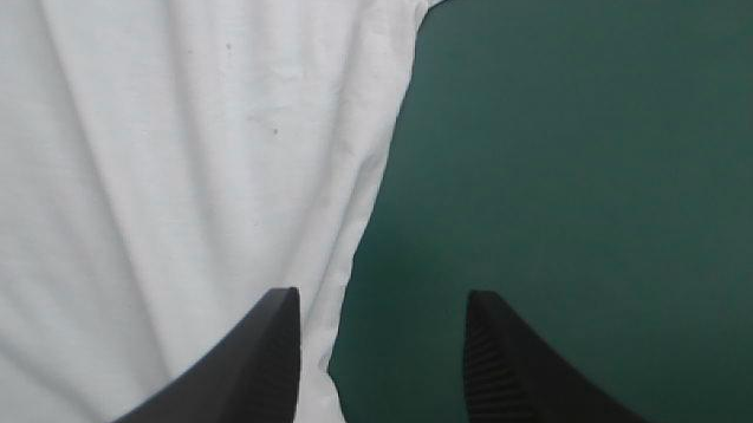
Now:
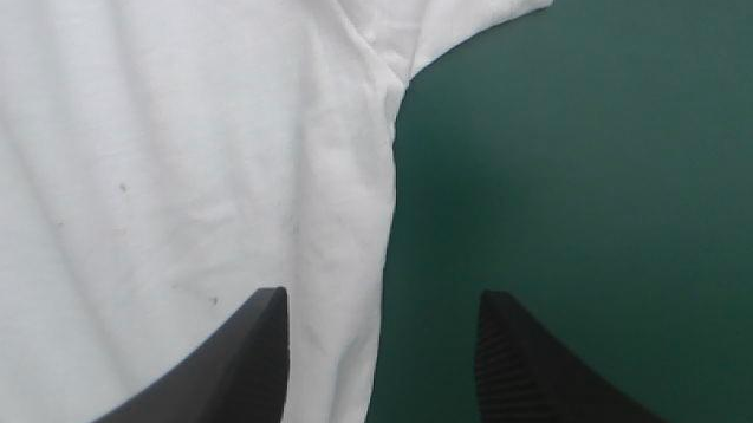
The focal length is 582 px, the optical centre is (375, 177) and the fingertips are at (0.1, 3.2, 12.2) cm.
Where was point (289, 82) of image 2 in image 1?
out of view
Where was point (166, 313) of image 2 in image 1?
[240, 135]
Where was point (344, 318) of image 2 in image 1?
[368, 139]
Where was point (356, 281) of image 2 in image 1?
[380, 117]
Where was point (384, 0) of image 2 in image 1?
out of view
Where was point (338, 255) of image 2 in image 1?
[371, 98]
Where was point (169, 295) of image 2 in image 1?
[244, 124]
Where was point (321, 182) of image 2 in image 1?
[367, 52]
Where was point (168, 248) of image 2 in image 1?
[250, 92]
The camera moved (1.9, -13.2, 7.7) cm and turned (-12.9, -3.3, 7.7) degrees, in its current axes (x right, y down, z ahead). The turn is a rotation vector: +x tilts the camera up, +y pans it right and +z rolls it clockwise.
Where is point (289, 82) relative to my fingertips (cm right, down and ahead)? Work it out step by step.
Match in image 1: out of view, so can't triangulate
Depth by eye ≈ 20.8 cm
Right of the camera = (x - centre x) × depth / focal length = (289 - 375) × 20.8 / 582 = -3.1 cm
Down from the camera = (y - centre y) × depth / focal length = (82 - 177) × 20.8 / 582 = -3.4 cm
From the fingertips = (right, down, depth) - fingertips = (-3.1, -3.4, 20.8) - (0.1, 3.2, 12.2) = (-3.2, -6.6, 8.6) cm
Between the fingers? no
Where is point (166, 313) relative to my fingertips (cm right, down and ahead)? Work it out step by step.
Match in image 1: (240, 135)
Lens distortion: small
With the camera's turn undone = (240, 135) rotated by (12.9, 3.3, -7.7) degrees = (257, 18)
Parallax in y = 18 - 313 = -295 px
Pixels from centre = 18 - 177 = -159 px
Depth = (focal length × move down - pixels from centre × move ahead) / parallax = (582 × (-13.2) - (-159) × 7.7) / (-295) = (-7682.4 - (-1224.3)) / (-295) = -6458.1 / (-295) = 21.9 cm
Right of the camera = (x - centre x) × depth / focal length = (166 - 375) × 21.9 / 582 = -7.9 cm
Down from the camera = (y - centre y) × depth / focal length = (313 - 177) × 21.9 / 582 = 5.1 cm
From the fingertips = (right, down, depth) - fingertips = (-7.9, 5.1, 21.9) - (0.1, 3.2, 12.2) = (-8.0, 1.9, 9.7) cm
Between the fingers? no
